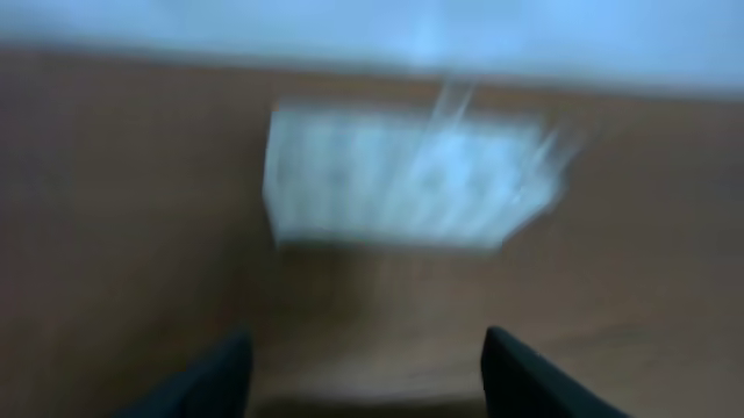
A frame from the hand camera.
is the rack at (406,174) more right than the gripper fingers
Write 1 for yes and 0 for no.
Answer:
1
